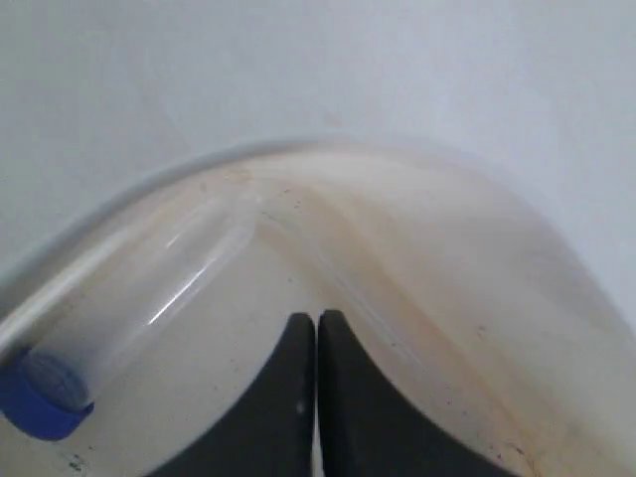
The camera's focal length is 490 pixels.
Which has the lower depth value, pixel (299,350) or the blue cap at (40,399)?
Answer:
pixel (299,350)
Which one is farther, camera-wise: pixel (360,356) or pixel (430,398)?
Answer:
pixel (430,398)
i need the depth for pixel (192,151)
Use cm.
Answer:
about 19.3 cm
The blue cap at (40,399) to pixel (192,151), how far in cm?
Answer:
about 10.5 cm
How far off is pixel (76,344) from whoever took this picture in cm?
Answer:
about 18.9 cm
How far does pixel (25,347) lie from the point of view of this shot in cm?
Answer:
about 18.4 cm
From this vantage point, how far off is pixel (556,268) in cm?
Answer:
about 24.0 cm
